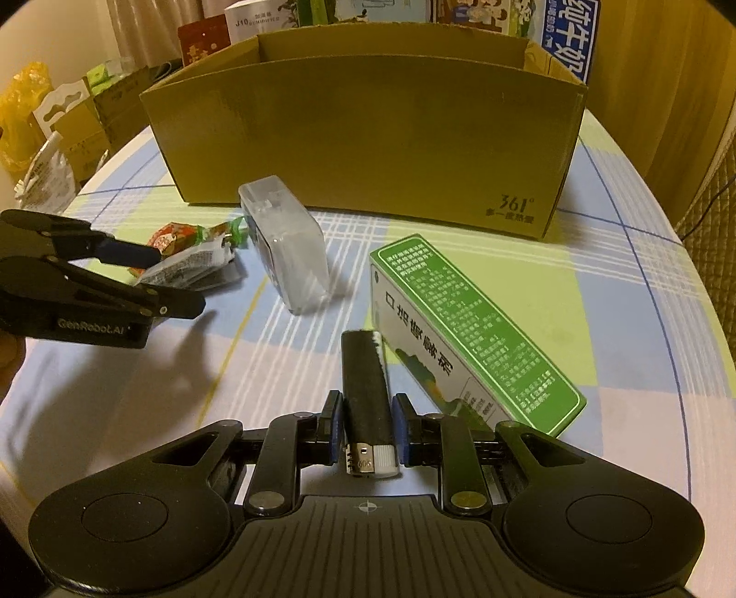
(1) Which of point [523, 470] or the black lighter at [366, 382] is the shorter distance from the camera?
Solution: point [523, 470]
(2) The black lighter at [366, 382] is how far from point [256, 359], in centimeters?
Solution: 8.1
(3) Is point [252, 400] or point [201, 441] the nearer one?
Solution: point [201, 441]
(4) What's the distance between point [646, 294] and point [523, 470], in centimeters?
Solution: 24.7
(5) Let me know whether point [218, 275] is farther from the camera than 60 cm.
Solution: no
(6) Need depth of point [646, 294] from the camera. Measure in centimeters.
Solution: 21.1
